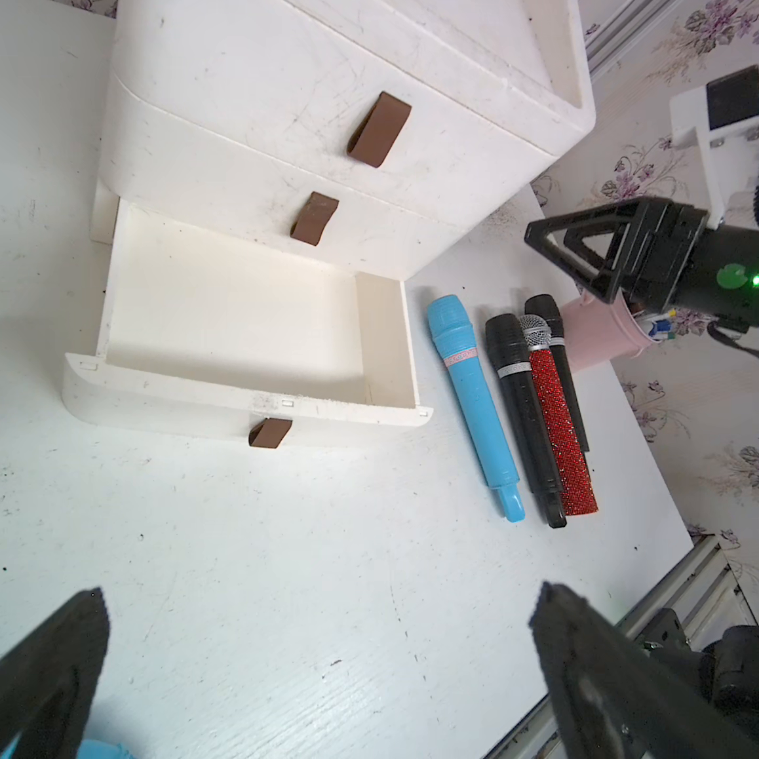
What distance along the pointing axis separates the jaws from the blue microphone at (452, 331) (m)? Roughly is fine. 0.38 metres
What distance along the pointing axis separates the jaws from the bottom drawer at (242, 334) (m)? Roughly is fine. 0.29 metres
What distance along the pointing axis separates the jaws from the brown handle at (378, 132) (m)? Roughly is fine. 0.21 metres
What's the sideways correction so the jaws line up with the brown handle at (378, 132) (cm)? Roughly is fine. 3 centimetres to the right
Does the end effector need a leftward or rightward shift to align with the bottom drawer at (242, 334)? left
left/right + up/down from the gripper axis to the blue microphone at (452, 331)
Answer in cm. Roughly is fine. 14 centimetres to the right, 10 centimetres down
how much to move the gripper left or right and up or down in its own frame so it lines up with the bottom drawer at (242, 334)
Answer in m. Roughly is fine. 0.07 metres to the left, 0.07 metres down
